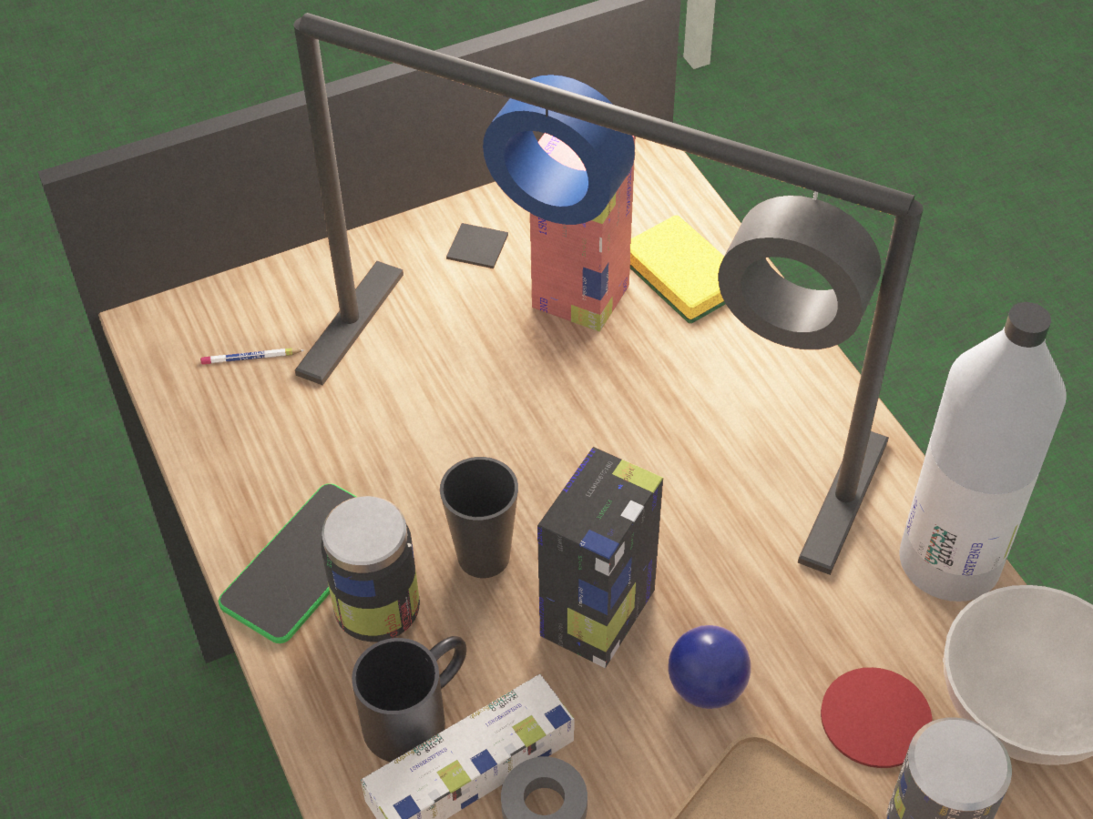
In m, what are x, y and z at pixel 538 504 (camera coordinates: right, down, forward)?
(-0.007, 0.085, 1.447)

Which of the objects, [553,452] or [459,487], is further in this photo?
[553,452]

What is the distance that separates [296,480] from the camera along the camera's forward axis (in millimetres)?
1467

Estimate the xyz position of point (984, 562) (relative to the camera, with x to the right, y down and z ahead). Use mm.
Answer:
(361, 127, 1335)

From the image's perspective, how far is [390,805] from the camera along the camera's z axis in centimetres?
122.4

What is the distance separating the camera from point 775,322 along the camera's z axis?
1247 mm

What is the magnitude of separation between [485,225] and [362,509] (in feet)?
1.536

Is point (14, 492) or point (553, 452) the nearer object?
point (553, 452)

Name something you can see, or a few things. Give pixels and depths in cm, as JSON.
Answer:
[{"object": "mug", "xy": [403, 687], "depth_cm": 132.3}, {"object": "phone", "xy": [286, 573], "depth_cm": 139.4}]

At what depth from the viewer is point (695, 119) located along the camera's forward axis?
109.76 inches

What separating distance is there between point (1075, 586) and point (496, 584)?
109.5 cm

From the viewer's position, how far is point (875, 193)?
1163 mm

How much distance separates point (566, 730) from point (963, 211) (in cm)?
162.2

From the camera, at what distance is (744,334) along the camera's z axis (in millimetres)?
1573

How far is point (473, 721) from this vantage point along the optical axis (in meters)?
1.269

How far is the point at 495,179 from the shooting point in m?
1.340

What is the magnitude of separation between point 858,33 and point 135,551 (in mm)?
1595
